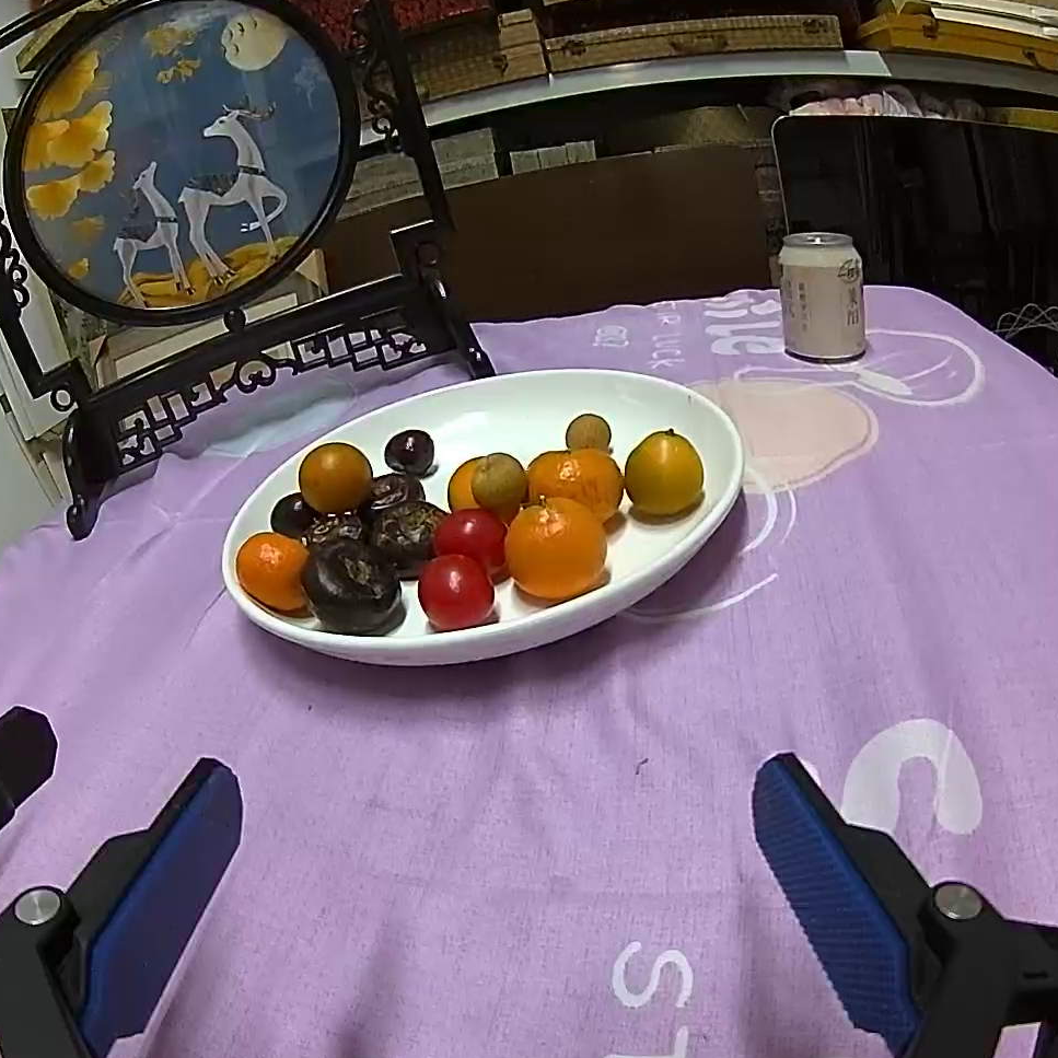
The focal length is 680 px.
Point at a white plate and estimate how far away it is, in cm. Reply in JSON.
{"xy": [520, 415], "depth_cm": 41.5}
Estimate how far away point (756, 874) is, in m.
0.162
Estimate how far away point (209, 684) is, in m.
0.287
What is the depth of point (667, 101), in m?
0.987
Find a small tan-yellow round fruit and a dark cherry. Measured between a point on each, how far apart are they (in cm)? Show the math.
Small tan-yellow round fruit: pixel (665, 474), depth ≈ 28.4 cm
Dark cherry: pixel (410, 454), depth ≈ 38.6 cm
Difference across the image ≈ 12.7 cm
Depth difference = 38.6 − 28.4 = 10.2 cm
Distance = √(difference across the image² + depth difference²) = √(12.7² + 10.2²) = 16.3 cm
